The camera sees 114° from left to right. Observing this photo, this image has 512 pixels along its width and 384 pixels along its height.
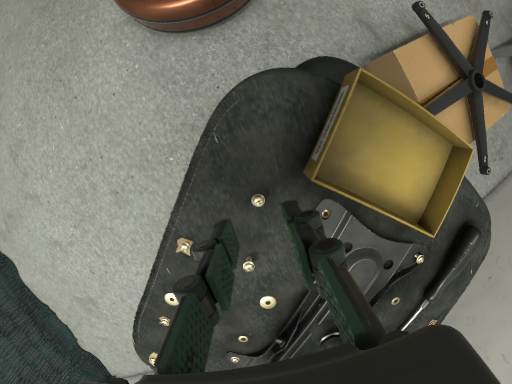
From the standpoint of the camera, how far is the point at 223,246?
0.156 m

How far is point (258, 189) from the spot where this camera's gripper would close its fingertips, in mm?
114

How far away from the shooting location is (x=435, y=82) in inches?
22.09

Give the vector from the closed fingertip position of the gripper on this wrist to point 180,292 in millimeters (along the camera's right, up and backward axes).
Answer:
(-36, -15, 62)

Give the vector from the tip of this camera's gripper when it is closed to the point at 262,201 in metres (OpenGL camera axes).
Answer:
(0.004, 0.021, -0.089)

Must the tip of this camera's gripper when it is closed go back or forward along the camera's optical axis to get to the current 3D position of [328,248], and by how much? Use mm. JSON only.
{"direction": "back", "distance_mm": 63}

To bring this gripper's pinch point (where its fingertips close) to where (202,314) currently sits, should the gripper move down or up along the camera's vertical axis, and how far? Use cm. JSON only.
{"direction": "down", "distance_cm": 2.5}

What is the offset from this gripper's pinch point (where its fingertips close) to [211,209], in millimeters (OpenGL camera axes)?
(-52, 11, -115)

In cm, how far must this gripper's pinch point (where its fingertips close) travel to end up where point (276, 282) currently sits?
16.3

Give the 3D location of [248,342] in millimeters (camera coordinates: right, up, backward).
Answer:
(-11, -222, -336)

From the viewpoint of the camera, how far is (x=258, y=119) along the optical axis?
25.7 centimetres

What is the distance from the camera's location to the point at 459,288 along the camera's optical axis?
318 mm

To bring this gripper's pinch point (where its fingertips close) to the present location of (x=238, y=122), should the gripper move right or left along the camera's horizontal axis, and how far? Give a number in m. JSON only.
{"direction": "left", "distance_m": 0.020}

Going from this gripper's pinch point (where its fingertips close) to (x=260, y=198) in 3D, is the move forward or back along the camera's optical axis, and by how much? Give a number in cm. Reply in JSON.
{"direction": "forward", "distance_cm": 8.8}

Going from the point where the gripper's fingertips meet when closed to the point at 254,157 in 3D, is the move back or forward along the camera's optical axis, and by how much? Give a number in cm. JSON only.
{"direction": "forward", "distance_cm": 10.0}

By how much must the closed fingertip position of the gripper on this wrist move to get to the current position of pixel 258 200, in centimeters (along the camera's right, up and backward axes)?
(0.0, 2.2, -9.1)

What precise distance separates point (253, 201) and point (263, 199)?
0.010m

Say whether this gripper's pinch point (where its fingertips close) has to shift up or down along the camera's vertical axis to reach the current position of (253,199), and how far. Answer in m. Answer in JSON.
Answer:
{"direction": "up", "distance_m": 0.023}
